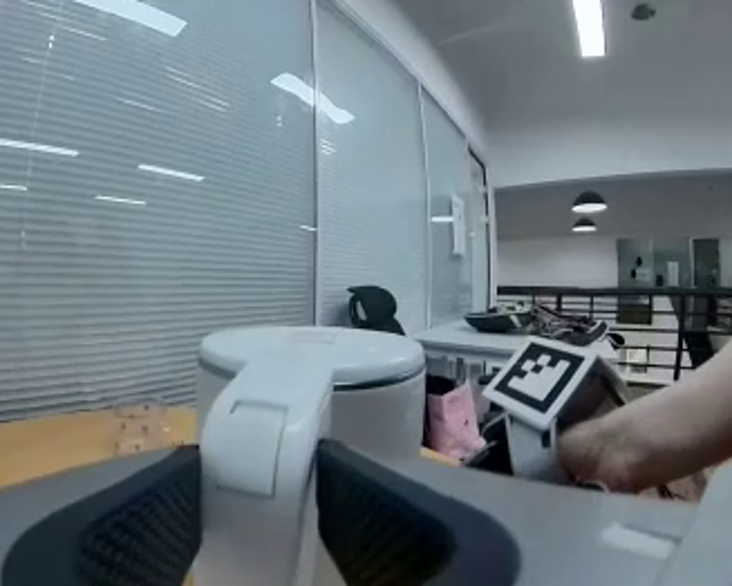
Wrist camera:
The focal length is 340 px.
Depth check: which is nearer the camera, point column 457, row 16 or point column 220, row 327? -> point column 220, row 327
How far into the scene is point column 92, row 405, counting from the camera in meters? -> 0.566m
What distance separates point column 357, row 303 from the camera in meters? -> 1.300m
What is the depth value of point column 1, row 43 in meters? -> 0.323m
For this image, is point column 50, row 405 less than 0.9m away from the camera? True or false? -> true
